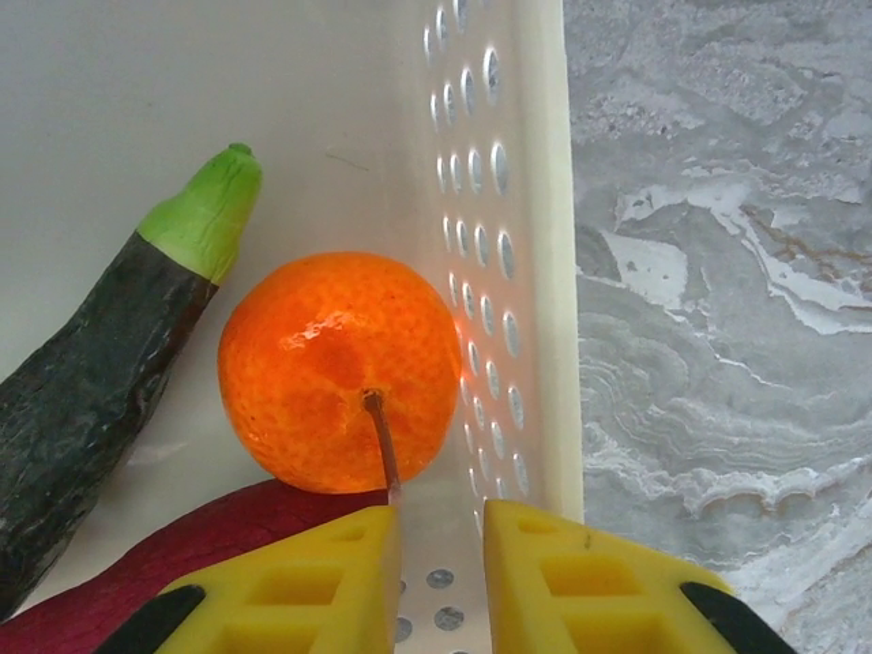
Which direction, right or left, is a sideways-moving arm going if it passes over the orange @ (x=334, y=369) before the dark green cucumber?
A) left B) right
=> A) left
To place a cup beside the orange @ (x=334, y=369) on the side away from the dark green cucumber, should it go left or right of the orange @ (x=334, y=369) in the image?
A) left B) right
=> B) right
